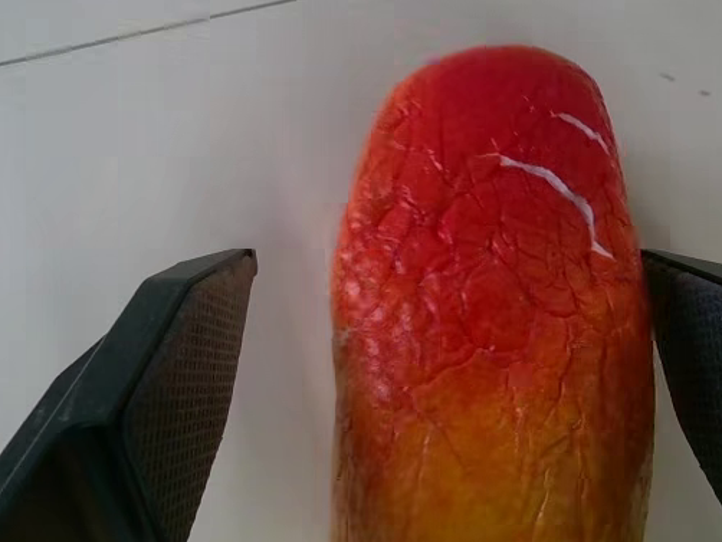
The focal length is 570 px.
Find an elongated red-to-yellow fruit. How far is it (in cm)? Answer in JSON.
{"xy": [495, 340], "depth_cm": 7.0}
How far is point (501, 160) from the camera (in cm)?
8.2
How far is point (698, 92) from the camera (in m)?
0.13
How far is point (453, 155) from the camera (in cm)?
8.3
